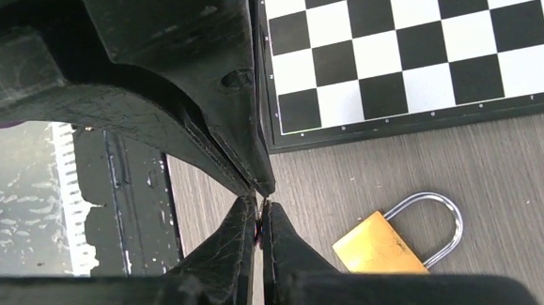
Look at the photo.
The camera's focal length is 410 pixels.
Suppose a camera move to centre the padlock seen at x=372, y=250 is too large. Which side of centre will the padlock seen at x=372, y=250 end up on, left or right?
left
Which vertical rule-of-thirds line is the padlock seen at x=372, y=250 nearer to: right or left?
right
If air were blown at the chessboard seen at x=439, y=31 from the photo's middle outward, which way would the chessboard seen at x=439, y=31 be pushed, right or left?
right
